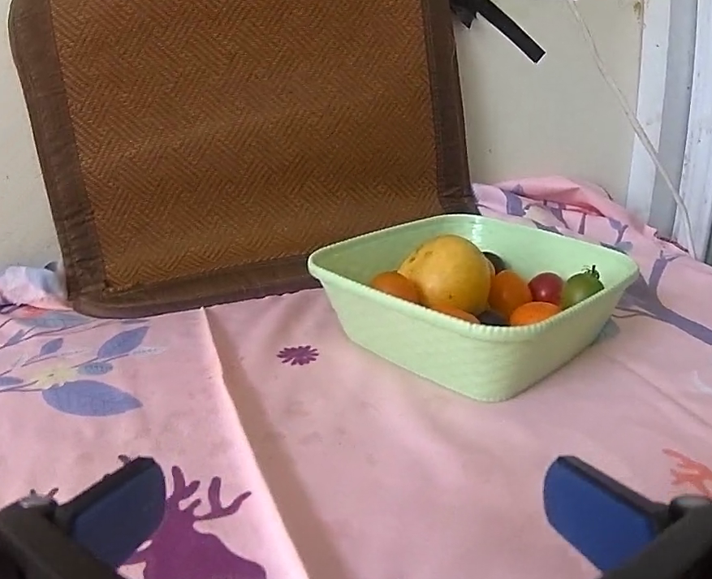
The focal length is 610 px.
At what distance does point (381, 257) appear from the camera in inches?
17.23

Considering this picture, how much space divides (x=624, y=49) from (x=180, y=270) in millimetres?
550

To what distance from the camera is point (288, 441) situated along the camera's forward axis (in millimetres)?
296

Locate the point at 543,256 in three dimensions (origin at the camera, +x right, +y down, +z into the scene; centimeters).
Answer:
(13.9, -2.6, 43.6)

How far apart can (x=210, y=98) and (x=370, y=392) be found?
305 mm

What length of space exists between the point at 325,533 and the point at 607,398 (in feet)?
0.598

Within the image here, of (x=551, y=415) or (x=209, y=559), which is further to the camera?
(x=551, y=415)

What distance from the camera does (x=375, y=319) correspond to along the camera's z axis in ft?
1.160

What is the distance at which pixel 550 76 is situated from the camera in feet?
1.999

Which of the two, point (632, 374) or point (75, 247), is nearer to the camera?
point (632, 374)

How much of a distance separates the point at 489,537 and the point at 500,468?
0.045m

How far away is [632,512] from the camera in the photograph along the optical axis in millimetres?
99

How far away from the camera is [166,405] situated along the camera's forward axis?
12.84 inches

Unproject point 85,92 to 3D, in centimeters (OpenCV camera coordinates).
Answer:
(-22.9, -17.0, 46.0)

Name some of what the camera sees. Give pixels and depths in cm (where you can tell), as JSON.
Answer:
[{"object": "pale green ribbed bowl", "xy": [452, 349], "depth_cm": 31.1}, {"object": "red cherry tomato", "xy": [545, 287]}, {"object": "brown woven seat cushion", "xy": [233, 105], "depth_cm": 50.1}, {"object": "large yellow mango", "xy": [448, 274], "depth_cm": 35.8}]

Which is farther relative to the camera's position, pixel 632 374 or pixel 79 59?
pixel 79 59

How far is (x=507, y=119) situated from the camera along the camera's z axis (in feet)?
2.007

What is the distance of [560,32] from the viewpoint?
23.36 inches
